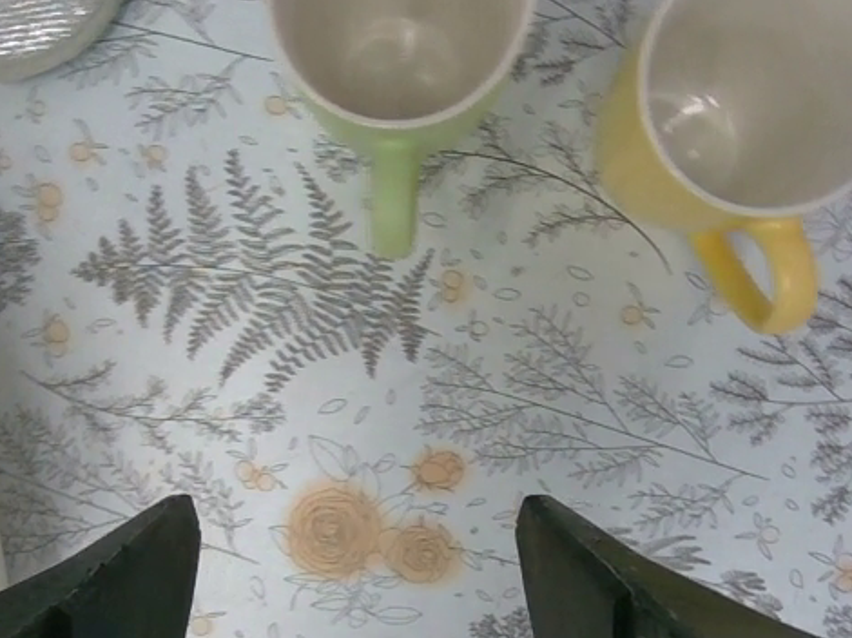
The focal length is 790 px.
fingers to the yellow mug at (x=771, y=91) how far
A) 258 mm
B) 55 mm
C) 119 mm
A
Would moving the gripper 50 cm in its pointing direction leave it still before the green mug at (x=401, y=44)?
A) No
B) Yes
A
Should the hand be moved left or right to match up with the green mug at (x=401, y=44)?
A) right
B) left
A
